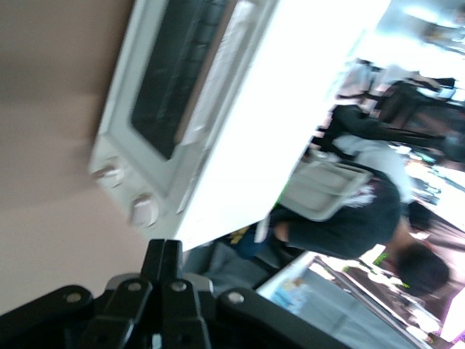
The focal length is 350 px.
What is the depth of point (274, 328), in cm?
8.7
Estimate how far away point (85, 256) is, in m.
0.627
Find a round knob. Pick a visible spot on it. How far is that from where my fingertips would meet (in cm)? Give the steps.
Where the fingertips would meet: at (170, 253), depth ~ 15.5 cm
Round knob: at (145, 206), depth ~ 38.3 cm
Ahead = object depth - fingertip depth = 38.3 - 15.5 = 22.8 cm
Right of the fingertips ~ -4.2 cm
Down from the fingertips ~ 2.6 cm
Total distance = sqrt(ahead**2 + right**2 + down**2) = sqrt(22.8**2 + (-4.2)**2 + 2.6**2) = 23.3 cm
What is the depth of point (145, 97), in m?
0.427
